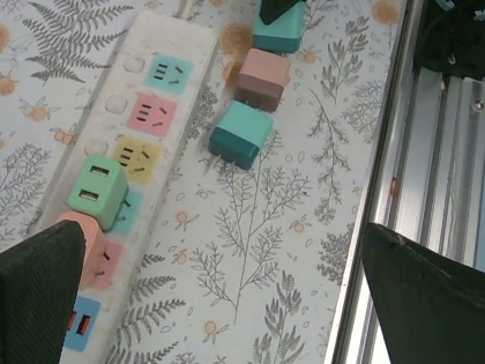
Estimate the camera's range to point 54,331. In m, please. 0.122 m
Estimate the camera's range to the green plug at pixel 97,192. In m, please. 0.290 m
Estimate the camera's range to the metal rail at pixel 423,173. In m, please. 0.412 m
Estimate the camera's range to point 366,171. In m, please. 0.404 m
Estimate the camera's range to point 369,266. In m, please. 0.144 m
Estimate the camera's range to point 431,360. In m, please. 0.102 m
